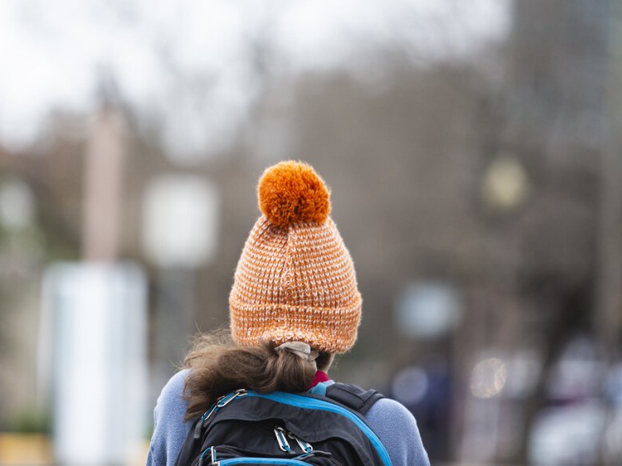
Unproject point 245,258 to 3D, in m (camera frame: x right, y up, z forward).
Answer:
(-0.15, -0.06, 4.58)

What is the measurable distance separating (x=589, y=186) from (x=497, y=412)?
452 inches

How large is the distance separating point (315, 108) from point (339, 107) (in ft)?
2.19

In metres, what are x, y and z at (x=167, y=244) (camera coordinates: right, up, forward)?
(-1.65, -0.13, 23.51)

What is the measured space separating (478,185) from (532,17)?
2.66 metres

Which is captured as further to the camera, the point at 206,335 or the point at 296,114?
the point at 296,114

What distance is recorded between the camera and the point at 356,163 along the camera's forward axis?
126 ft

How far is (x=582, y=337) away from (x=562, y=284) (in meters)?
9.81

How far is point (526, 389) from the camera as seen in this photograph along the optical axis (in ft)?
93.9

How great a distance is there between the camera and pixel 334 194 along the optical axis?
38939mm

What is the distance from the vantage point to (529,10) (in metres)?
25.9

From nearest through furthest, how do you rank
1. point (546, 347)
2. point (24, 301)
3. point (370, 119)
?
point (546, 347) < point (370, 119) < point (24, 301)

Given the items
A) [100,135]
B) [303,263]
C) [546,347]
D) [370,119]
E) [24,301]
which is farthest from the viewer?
[24,301]

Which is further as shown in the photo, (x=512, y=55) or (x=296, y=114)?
(x=296, y=114)

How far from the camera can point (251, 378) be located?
4265mm

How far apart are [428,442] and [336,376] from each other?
2136 centimetres

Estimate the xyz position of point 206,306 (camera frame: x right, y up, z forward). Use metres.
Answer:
(-2.29, -1.61, 45.15)

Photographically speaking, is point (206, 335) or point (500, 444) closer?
point (206, 335)

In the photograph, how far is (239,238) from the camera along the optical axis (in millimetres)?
45309

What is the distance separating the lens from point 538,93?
2632 centimetres

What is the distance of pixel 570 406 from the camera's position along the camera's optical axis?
35.5 metres

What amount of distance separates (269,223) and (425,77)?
26203 mm

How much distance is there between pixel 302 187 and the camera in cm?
448
